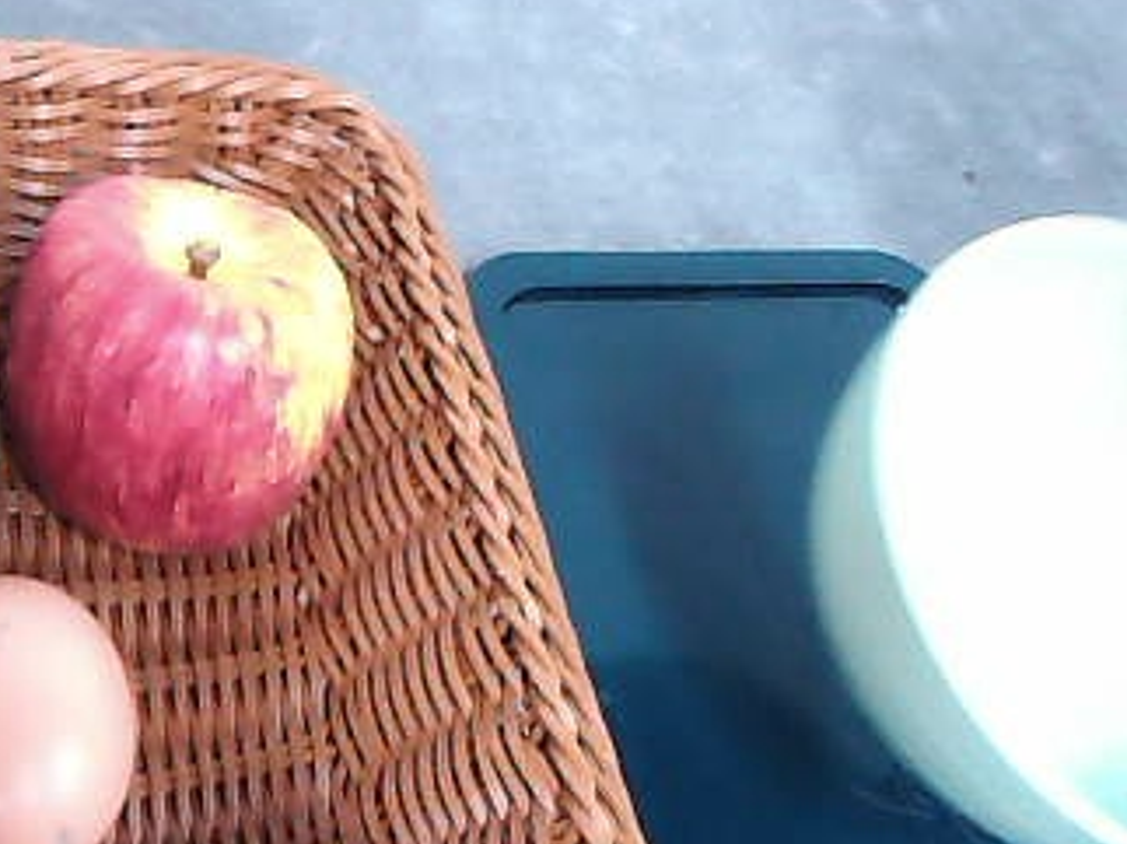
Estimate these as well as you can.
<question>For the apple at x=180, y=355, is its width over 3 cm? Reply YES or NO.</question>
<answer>YES</answer>
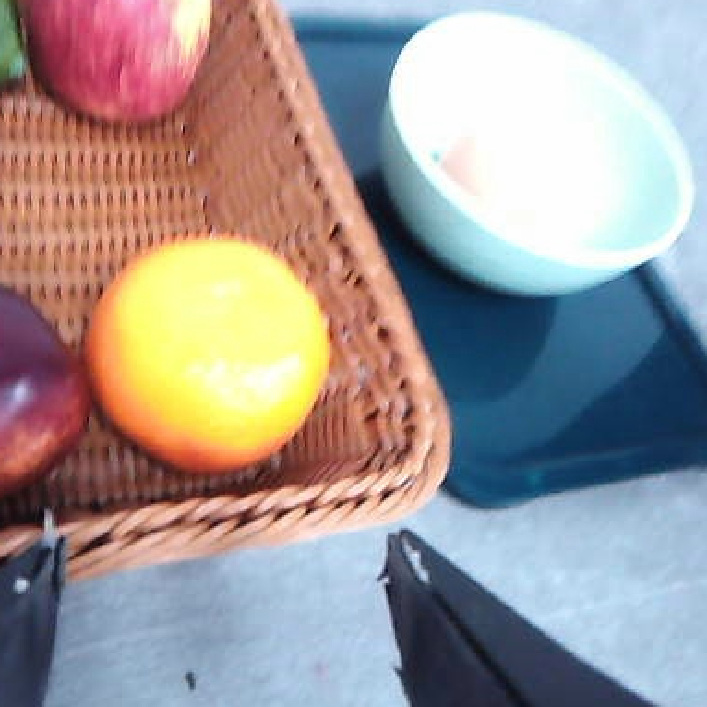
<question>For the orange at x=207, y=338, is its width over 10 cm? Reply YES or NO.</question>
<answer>NO</answer>
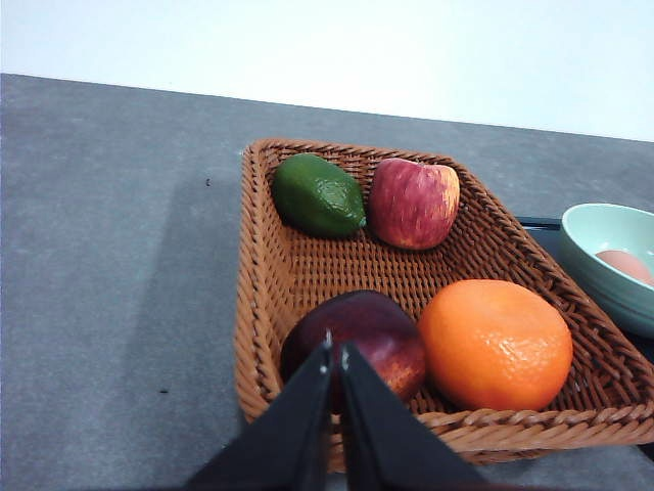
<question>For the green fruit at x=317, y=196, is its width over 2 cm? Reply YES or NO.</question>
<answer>YES</answer>
